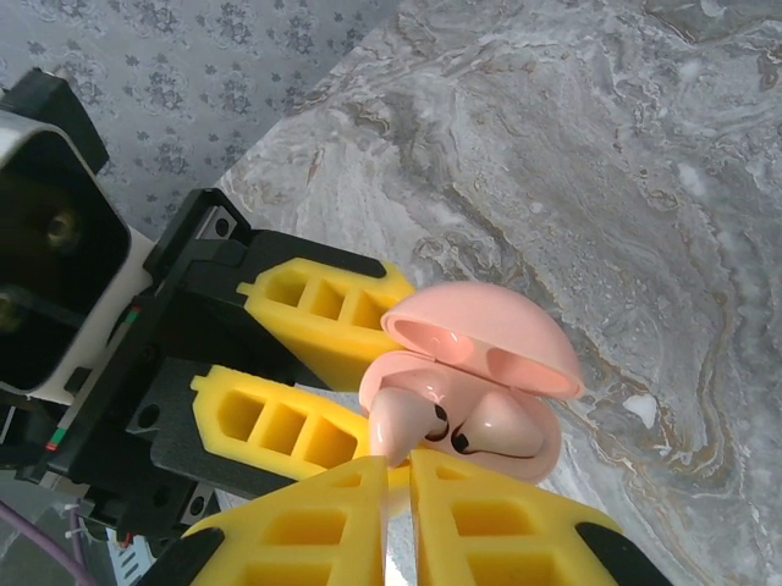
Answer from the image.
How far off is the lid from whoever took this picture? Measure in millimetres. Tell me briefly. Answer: Roughly 96mm.
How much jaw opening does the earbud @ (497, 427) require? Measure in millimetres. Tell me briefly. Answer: Maybe 16mm.
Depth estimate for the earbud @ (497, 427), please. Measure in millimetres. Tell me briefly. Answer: Around 101mm.
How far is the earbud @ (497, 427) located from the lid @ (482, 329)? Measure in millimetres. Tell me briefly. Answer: Somewhere around 22mm.
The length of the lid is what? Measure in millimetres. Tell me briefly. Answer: I'd guess 38mm.
